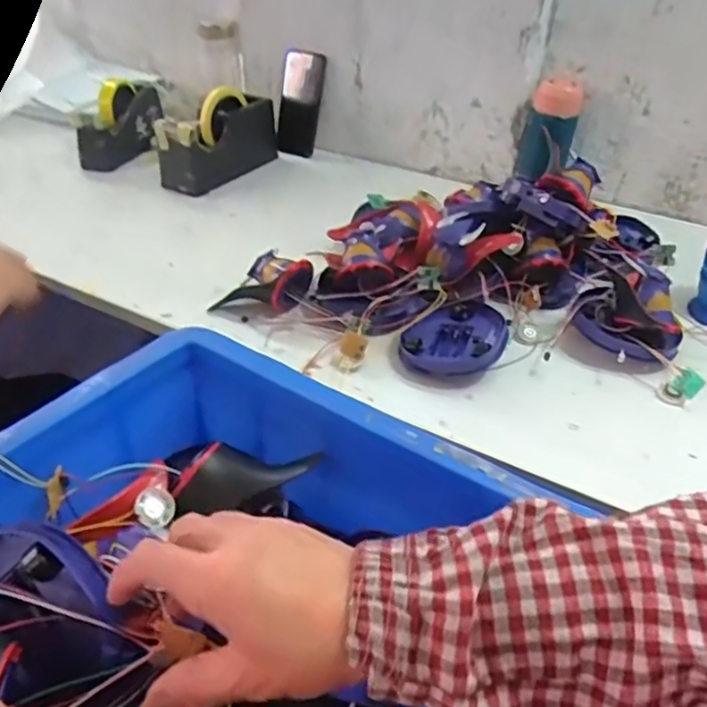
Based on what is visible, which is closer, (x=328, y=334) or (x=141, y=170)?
(x=328, y=334)

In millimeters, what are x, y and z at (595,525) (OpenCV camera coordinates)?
(101, 71, 272)

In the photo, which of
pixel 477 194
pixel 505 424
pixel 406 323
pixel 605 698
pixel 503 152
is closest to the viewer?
pixel 605 698

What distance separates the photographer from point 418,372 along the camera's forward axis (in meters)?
0.63

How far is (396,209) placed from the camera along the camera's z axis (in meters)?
0.77

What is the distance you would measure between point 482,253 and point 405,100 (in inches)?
15.55

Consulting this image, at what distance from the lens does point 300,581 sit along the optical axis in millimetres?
275

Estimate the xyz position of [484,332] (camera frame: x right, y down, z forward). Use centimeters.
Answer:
(13.0, -2.1, 64.7)

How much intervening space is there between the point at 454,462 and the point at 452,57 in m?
0.72

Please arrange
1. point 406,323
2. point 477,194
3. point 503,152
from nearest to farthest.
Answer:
1. point 406,323
2. point 477,194
3. point 503,152

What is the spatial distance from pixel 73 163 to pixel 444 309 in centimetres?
68.2

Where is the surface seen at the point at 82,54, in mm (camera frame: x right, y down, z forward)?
(-546, -604, 1299)

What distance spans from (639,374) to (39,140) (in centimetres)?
100.4

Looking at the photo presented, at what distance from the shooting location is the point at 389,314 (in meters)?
0.69

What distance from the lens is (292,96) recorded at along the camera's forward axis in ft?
3.43

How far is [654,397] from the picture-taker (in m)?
0.62

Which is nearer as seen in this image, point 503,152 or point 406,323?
point 406,323

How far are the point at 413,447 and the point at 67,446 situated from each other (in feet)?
0.75

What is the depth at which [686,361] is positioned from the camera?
65.2cm

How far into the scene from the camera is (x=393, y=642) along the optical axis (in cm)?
25.8

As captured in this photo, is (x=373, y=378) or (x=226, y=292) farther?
(x=226, y=292)

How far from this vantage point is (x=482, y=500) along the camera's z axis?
1.301 feet

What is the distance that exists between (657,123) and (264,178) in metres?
0.56
